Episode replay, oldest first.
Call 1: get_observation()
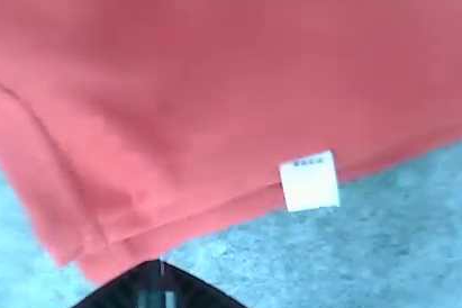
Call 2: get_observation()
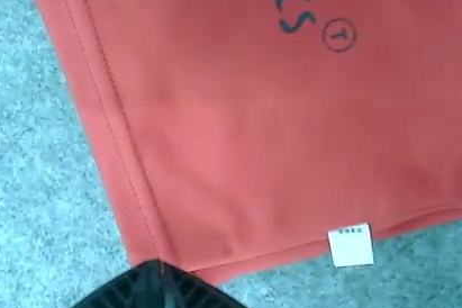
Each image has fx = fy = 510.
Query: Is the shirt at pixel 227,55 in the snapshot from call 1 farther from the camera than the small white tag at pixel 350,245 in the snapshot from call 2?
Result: no
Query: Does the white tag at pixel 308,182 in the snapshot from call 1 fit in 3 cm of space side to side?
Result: yes
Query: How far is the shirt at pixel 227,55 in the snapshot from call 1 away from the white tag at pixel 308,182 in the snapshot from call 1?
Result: roughly 4.8 cm
